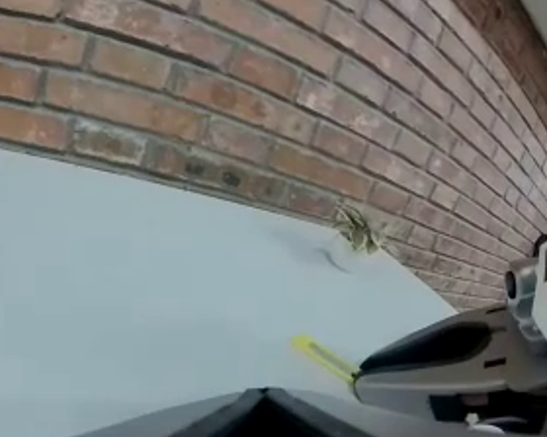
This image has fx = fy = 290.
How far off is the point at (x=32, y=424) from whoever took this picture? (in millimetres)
About 86 mm
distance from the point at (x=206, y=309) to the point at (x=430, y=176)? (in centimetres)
About 61.8 cm
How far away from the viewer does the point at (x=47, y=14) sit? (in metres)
About 0.281 m
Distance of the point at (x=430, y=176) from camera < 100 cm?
Yes
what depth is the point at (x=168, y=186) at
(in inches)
About 17.4 in
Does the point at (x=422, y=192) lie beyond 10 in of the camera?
Yes
